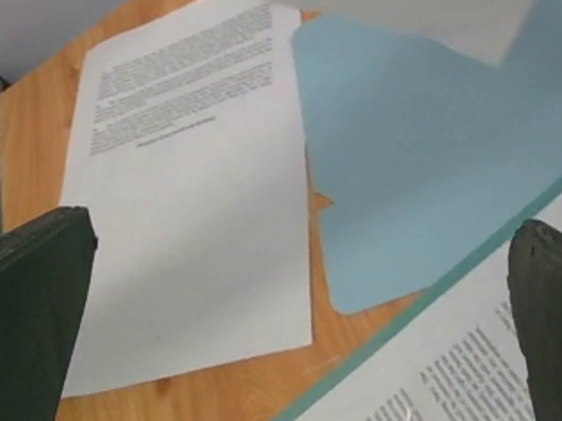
point (121, 190) or point (445, 139) nearer to camera Answer: point (445, 139)
Not the pixel distance, the real one: how far is point (121, 190) from point (445, 139)? (in millimetres) Answer: 242
Estimate how far from the lens point (150, 121) is. (in millimetres) Answer: 568
